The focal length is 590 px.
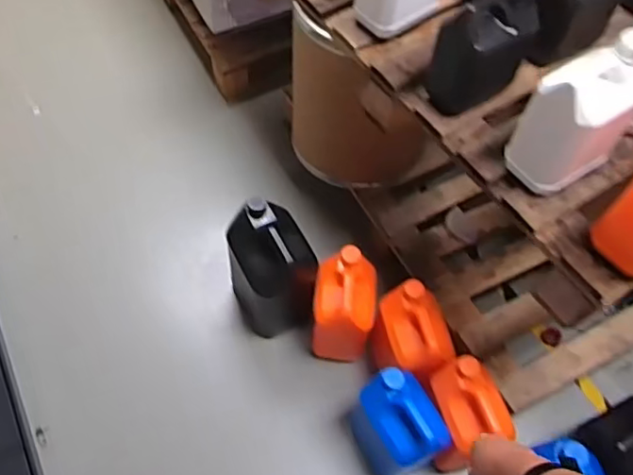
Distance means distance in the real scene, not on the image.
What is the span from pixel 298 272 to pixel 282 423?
48.3 cm

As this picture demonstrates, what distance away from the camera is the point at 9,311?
61.46 inches

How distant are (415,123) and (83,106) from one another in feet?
4.353

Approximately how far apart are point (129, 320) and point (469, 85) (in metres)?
1.133

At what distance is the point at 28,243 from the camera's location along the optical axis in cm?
170.5

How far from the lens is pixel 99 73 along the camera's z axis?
2.071 meters

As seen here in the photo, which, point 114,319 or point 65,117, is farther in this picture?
point 65,117

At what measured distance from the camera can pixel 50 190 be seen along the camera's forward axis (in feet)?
6.059

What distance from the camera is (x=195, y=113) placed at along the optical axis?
2.023m

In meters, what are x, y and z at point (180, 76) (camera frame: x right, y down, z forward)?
(-0.494, -0.586, 2.118)

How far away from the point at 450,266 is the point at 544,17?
2.244ft

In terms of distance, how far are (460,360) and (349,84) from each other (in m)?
0.692

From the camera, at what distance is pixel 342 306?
1358 millimetres

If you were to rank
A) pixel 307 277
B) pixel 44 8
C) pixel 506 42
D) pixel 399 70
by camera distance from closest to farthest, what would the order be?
1. pixel 506 42
2. pixel 399 70
3. pixel 307 277
4. pixel 44 8

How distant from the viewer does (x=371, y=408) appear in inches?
51.07

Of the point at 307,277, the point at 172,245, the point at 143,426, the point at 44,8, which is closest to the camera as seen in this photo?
the point at 307,277

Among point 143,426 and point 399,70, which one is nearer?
point 399,70

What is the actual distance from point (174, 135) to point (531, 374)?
4.270ft

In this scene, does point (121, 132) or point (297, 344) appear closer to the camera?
point (297, 344)

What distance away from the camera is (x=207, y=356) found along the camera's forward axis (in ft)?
5.496

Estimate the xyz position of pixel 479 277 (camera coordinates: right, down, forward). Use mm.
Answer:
(415, 102, 1575)

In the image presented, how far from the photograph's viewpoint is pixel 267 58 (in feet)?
6.488

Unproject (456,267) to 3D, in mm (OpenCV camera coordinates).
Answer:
(361, 79, 1597)
